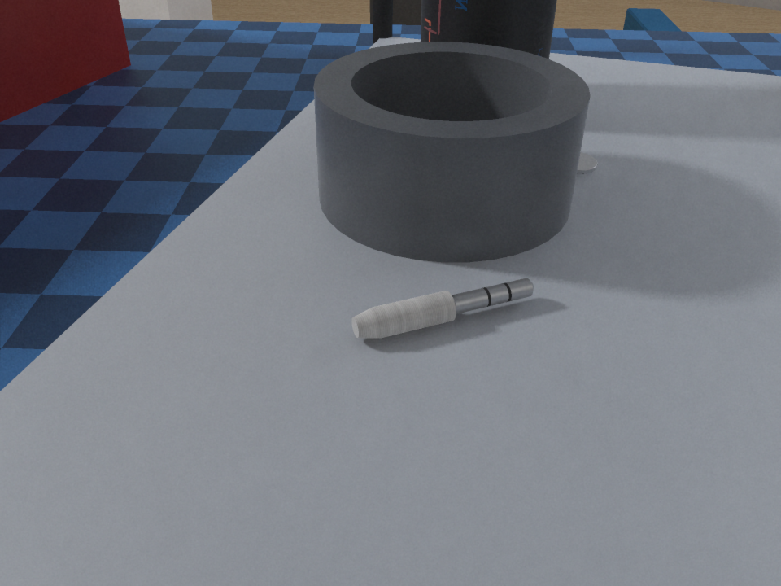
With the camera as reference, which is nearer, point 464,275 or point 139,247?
point 464,275

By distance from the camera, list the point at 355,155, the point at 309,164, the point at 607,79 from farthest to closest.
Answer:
1. the point at 607,79
2. the point at 309,164
3. the point at 355,155

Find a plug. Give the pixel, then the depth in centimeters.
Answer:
(434,308), 23.0 centimeters

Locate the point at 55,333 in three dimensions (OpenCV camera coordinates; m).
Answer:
(-0.116, 0.014, 0.254)

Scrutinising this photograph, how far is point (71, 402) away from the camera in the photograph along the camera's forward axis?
0.675 feet

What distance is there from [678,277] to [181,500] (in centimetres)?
18.2

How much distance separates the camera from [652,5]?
3.174 metres

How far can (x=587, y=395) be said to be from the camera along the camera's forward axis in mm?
211

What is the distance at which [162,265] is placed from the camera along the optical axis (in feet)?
0.862

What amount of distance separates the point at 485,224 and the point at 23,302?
17.0 centimetres

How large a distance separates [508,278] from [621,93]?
0.671 ft

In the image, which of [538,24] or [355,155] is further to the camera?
[538,24]

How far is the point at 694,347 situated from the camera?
22.9cm

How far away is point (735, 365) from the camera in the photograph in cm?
22.2

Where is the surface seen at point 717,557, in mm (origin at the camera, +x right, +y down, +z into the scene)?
(74, 60, 167)

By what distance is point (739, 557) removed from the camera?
0.167 metres

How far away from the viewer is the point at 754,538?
6.76 inches
